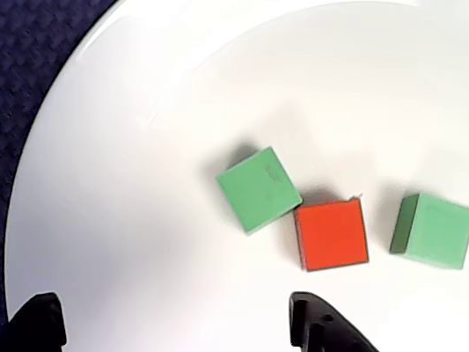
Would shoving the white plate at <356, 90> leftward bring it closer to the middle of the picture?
yes
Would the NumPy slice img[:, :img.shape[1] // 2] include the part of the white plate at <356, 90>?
no
